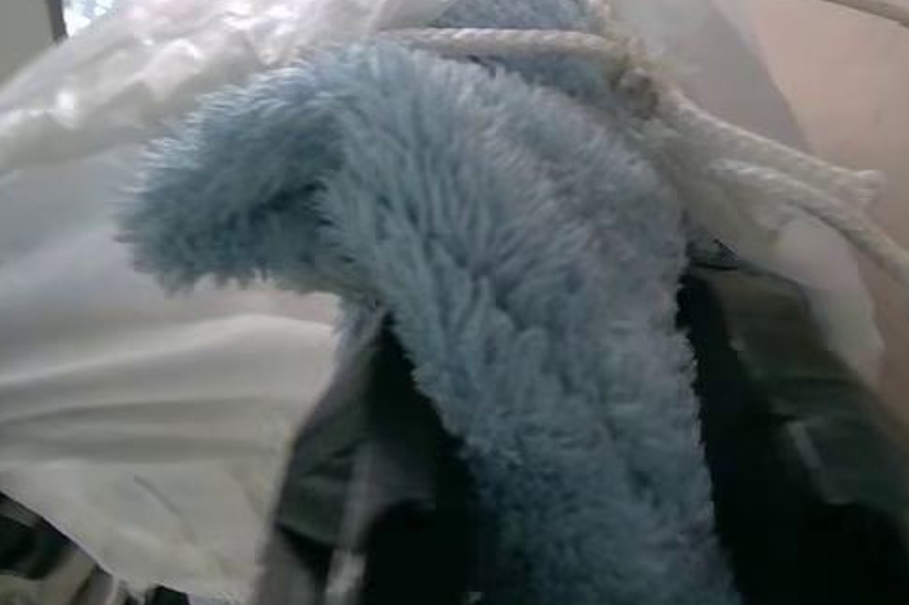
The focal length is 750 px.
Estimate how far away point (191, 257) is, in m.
0.071
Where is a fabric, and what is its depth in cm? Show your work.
Location: (472, 200)
Edge pixels: (279, 72), (725, 564)
Size in the image = sqrt((725 - 279)**2 + (564 - 72)**2) = 664 px
Actual size ~ 5.6 cm
Distance = focal length * actual size / size in the image = 750 * 5.6 / 664 = 6.3 cm
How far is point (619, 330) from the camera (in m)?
0.060
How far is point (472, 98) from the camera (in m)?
0.066
